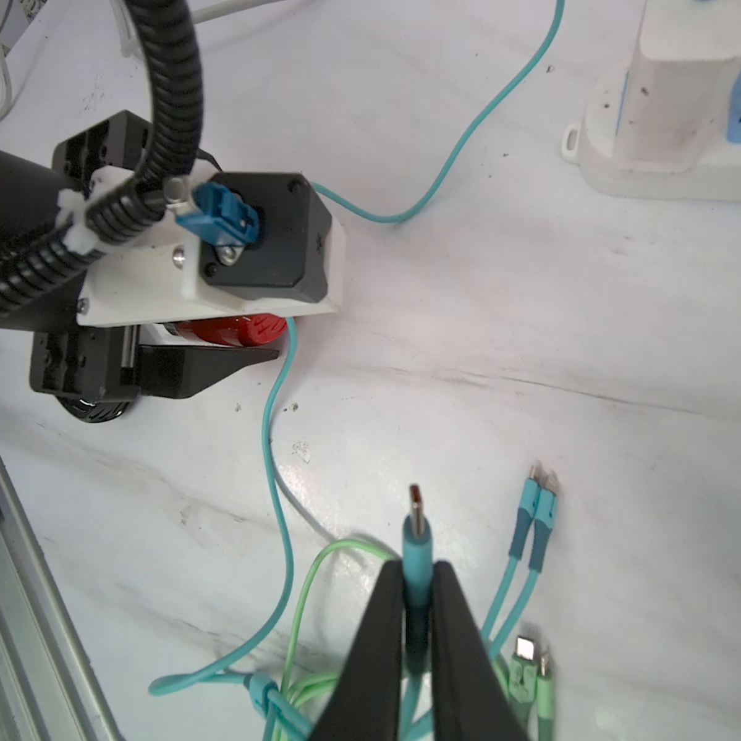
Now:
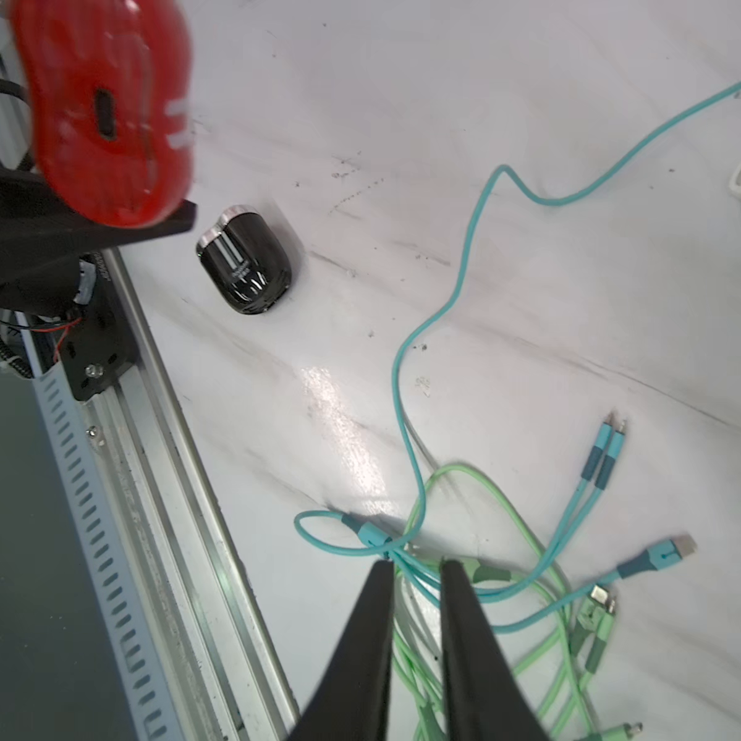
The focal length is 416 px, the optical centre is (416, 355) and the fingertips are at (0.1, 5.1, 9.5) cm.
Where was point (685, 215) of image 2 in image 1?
[528, 194]
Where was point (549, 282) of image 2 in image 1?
[409, 301]
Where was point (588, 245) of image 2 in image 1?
[440, 251]
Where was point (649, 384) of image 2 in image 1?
[538, 381]
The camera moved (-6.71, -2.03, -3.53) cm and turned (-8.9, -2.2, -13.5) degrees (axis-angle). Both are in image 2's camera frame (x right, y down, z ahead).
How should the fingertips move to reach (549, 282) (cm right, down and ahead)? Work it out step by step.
Same point in image 1: (409, 301)
Lens distortion: small
Without the rotation = (409, 301) rotated by (8.9, 2.2, 13.5) degrees = (446, 236)
Shift in x = 446 - 549 = -103 px
Pixels from centre = 446 - 416 = 30 px
Depth = (focal length * move right - pixels from centre * move ahead) / shift = (416 * (-6.71) - 30 * (-3.53)) / (-103) = (-2791.36 - (-105.9)) / (-103) = -2685.46 / (-103) = 26.1 cm
Right of the camera: about 8.3 cm
Down from the camera: about -4.2 cm
Offset = (right, down, depth) - fingertips = (8.3, -4.2, 26.1) - (0.1, 5.1, 9.5) = (8.2, -9.3, 16.6) cm
Between the fingers? no
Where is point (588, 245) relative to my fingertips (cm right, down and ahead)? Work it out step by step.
Same point in image 1: (440, 251)
Lens distortion: small
Without the rotation = (440, 251) rotated by (8.9, 2.2, 13.5) degrees = (490, 190)
Shift in x = 490 - 588 = -98 px
Pixels from centre = 490 - 416 = 74 px
Depth = (focal length * move right - pixels from centre * move ahead) / shift = (416 * (-6.71) - 74 * (-3.53)) / (-98) = (-2791.36 - (-261.22)) / (-98) = -2530.14 / (-98) = 25.8 cm
Right of the camera: about 10.7 cm
Down from the camera: about -6.3 cm
Offset = (right, down, depth) - fingertips = (10.7, -6.3, 25.8) - (0.1, 5.1, 9.5) = (10.6, -11.4, 16.3) cm
Between the fingers? no
